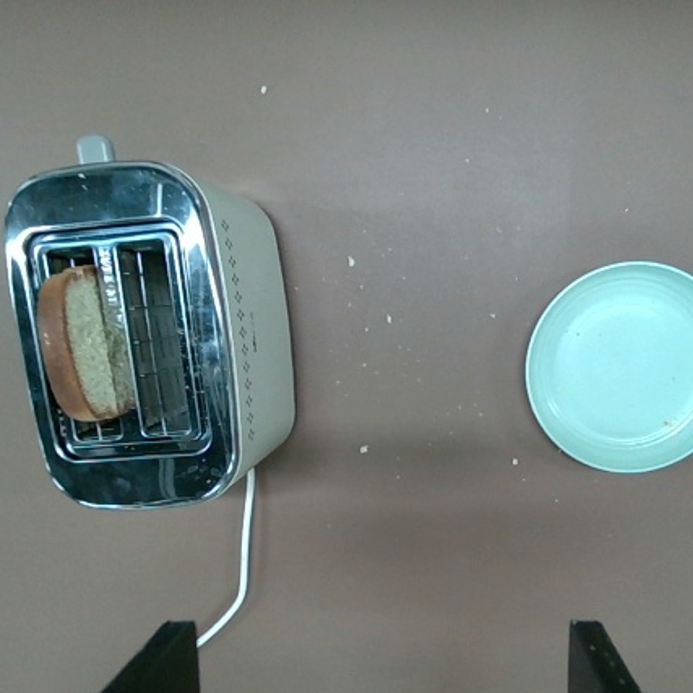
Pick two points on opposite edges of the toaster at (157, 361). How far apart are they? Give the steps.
Physical size ≈ 24.2 cm
Edge pixels: (129, 163), (178, 504)
Apparent size = √((178 − 129)² + (504 − 163)²) = 345 px
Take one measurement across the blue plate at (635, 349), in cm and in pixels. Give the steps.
Physical size ≈ 19.8 cm
Edge pixels: (632, 262), (632, 471)
Apparent size = 471 − 262 = 209 px
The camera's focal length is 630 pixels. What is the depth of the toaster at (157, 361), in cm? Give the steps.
Distance = focal length × physical size / apparent size = 630 × 24.2 / 345 = 44.2 cm
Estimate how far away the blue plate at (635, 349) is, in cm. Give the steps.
Distance = focal length × physical size / apparent size = 630 × 19.8 / 209 = 59.7 cm
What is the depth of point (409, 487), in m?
0.638
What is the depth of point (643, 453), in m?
0.607
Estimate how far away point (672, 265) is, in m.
0.589
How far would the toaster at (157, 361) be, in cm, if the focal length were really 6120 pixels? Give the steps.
Distance = focal length × physical size / apparent size = 6120 × 24.2 / 345 = 429.3 cm
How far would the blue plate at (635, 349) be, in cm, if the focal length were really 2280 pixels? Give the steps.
Distance = focal length × physical size / apparent size = 2280 × 19.8 / 209 = 216.0 cm
